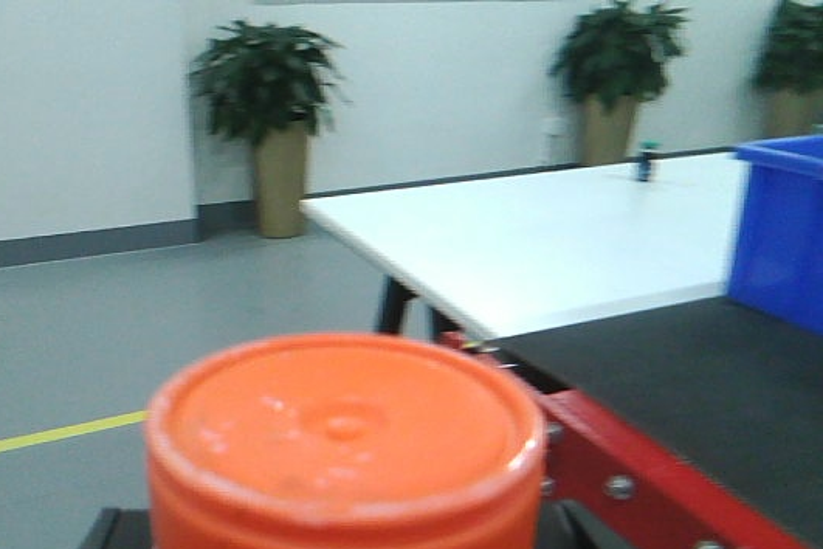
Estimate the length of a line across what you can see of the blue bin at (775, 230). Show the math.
Real span ≈ 19.2 cm
Opposite edges: (775, 140), (775, 315)
Span in pixels = 315 − 140 = 175 px
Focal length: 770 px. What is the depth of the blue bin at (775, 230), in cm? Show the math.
Distance from the camera = focal length × real span / span in pixels = 770 × 19.2 / 175 = 84.5 cm
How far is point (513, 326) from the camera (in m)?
0.908
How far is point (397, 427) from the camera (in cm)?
8.5
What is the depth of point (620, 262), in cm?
106.3
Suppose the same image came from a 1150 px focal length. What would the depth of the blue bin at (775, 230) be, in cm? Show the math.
Distance from the camera = focal length × real span / span in pixels = 1150 × 19.2 / 175 = 126.2 cm
